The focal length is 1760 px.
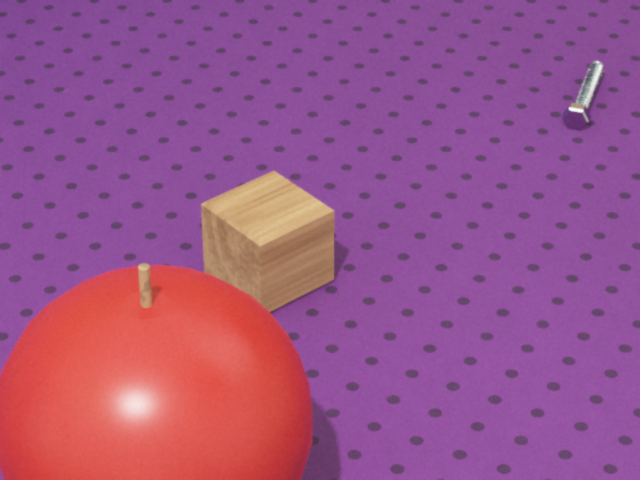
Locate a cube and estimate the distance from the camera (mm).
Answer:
[269,240], 475 mm

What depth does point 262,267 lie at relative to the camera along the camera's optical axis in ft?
1.569

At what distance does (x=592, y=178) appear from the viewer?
0.546m

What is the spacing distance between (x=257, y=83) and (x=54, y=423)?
242 mm

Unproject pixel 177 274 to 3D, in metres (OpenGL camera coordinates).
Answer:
(-0.032, -0.008, -0.396)

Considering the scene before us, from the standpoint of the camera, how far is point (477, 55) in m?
0.609

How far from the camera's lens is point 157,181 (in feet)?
1.787

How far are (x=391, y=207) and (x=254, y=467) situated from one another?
0.559 feet

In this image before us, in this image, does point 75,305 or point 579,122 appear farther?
point 579,122

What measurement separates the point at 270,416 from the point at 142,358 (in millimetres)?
31

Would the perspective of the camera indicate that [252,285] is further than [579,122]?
No

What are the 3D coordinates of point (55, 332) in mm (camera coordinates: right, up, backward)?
(-58, -20, -383)

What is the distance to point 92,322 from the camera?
381mm

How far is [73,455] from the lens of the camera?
370 millimetres

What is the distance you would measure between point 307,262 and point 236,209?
0.98 inches

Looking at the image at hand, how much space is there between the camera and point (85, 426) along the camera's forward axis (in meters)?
0.369

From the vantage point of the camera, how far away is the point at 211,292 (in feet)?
1.284

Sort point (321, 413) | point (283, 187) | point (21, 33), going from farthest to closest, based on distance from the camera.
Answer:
point (21, 33), point (283, 187), point (321, 413)
